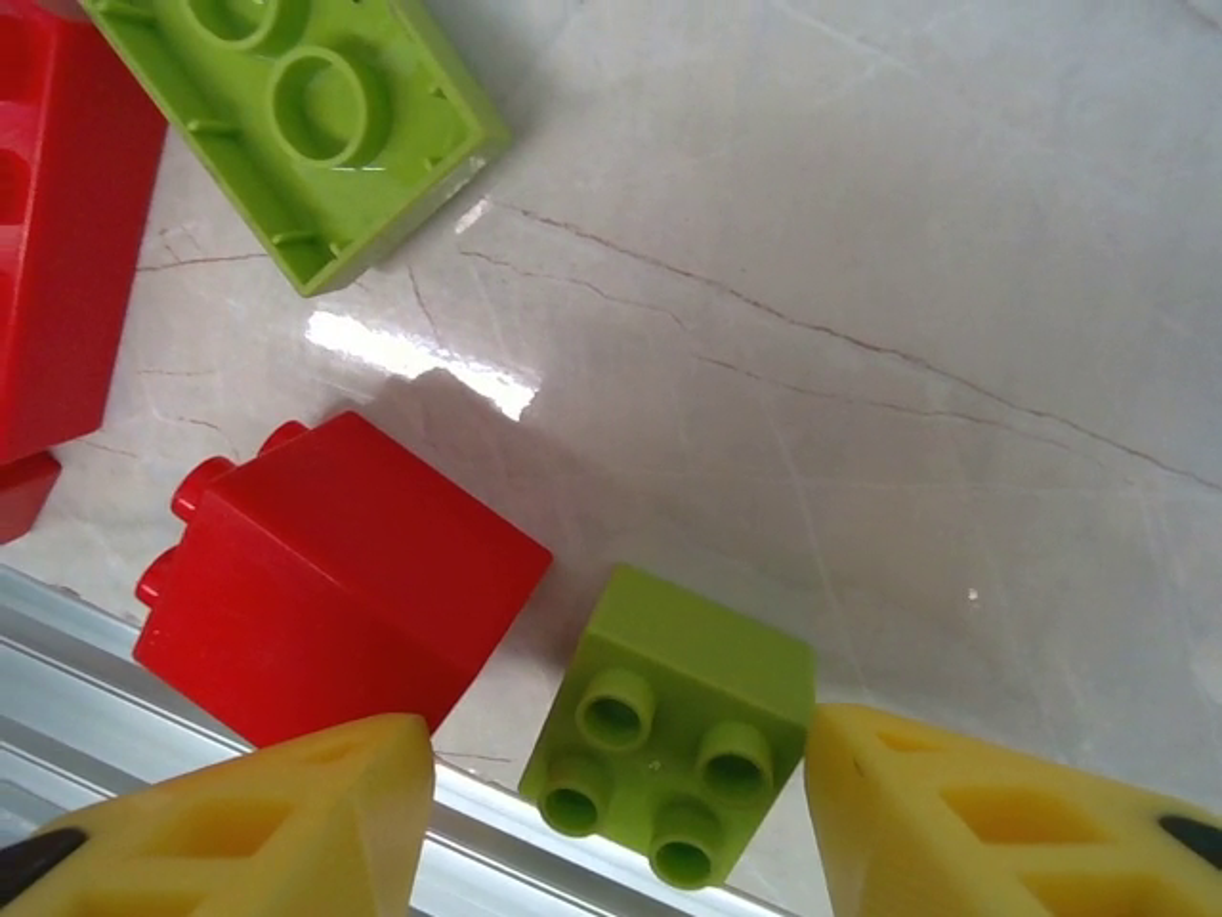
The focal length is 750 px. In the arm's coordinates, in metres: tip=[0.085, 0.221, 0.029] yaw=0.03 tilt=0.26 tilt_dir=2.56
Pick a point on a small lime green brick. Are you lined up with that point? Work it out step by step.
Small lime green brick: pixel (673, 726)
Spot straight below the gripper: (616, 738)
Error right in the picture ≈ 0.006 m
Error up in the picture ≈ 0.001 m
Picture right, in the arm's axes = (cos(yaw), sin(yaw)) = (cos(0.03), sin(0.03)) = (1.000, 0.030)
Picture up, in the arm's axes = (-sin(yaw), cos(yaw)) = (-0.030, 1.000)
Move = error right · picture right + error up · picture up = 0.006 · (1.000, 0.030) + 0.001 · (-0.030, 1.000) = (0.006, 0.001) m
New position = tip + move = (0.085, 0.221) + (0.006, 0.001) = (0.091, 0.222) m
Length of the move = √(0.006² + 0.001²) = 0.006 m
Lined up (within 0.02 m)? 0.006 < 0.02, so yes
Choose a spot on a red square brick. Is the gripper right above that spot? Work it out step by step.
Red square brick: pixel (344, 593)
Spot straight below the gripper: (616, 738)
Error right in the picture ≈ -0.030 m
Error up in the picture ≈ 0.022 m
Picture right, in the arm's axes = (cos(yaw), sin(yaw)) = (cos(0.03), sin(0.03)) = (1.000, 0.030)
Picture up, in the arm's axes = (-sin(yaw), cos(yaw)) = (-0.030, 1.000)
Move = error right · picture right + error up · picture up = -0.030 · (1.000, 0.030) + 0.022 · (-0.030, 1.000) = (-0.031, 0.021) m
New position = tip + move = (0.085, 0.221) + (-0.031, 0.021) = (0.054, 0.242) m
Length of the move = √((-0.031)² + 0.021²) = 0.037 m
Lined up (within 0.02 m)? 0.037 ≥ 0.02, so no
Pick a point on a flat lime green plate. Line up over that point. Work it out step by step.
Flat lime green plate: pixel (306, 115)
Spot straight below the gripper: (616, 738)
Error right in the picture ≈ -0.040 m
Error up in the picture ≈ 0.075 m
Picture right, in the arm's axes = (cos(yaw), sin(yaw)) = (cos(0.03), sin(0.03)) = (1.000, 0.030)
Picture up, in the arm's axes = (-sin(yaw), cos(yaw)) = (-0.030, 1.000)
Move = error right · picture right + error up · picture up = -0.040 · (1.000, 0.030) + 0.075 · (-0.030, 1.000) = (-0.042, 0.074) m
New position = tip + move = (0.085, 0.221) + (-0.042, 0.074) = (0.043, 0.295) m
Length of the move = √((-0.042)² + 0.074²) = 0.085 m
Lined up already (within 0.02 m)? 0.085 ≥ 0.02, so no
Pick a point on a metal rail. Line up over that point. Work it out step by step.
Metal rail: pixel (77, 650)
Spot straight below the gripper: (616, 738)
Error right in the picture ≈ -0.115 m
Error up in the picture ≈ -0.017 m (measured parallel to the ground, though from here the point appears above the landing spot)
Picture right, in the arm's axes = (cos(yaw), sin(yaw)) = (cos(0.03), sin(0.03)) = (1.000, 0.030)
Picture up, in the arm's axes = (-sin(yaw), cos(yaw)) = (-0.030, 1.000)
Move = error right · picture right + error up · picture up = -0.115 · (1.000, 0.030) + (-0.017) · (-0.030, 1.000) = (-0.114, -0.020) m
New position = tip + move = (0.085, 0.221) + (-0.114, -0.020) = (-0.029, 0.201) m
Length of the move = √((-0.114)² + (-0.020)²) = 0.116 m
Lined up already (within 0.02 m)? 0.116 ≥ 0.02, so no
